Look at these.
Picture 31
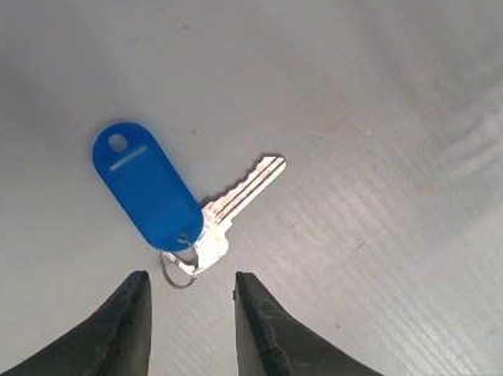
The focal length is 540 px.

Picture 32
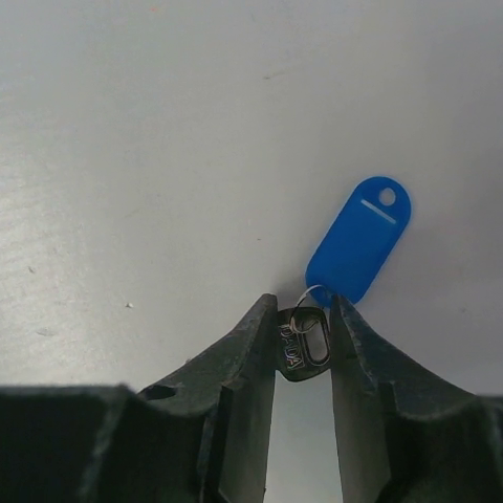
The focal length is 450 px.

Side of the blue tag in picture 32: right.
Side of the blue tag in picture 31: left.
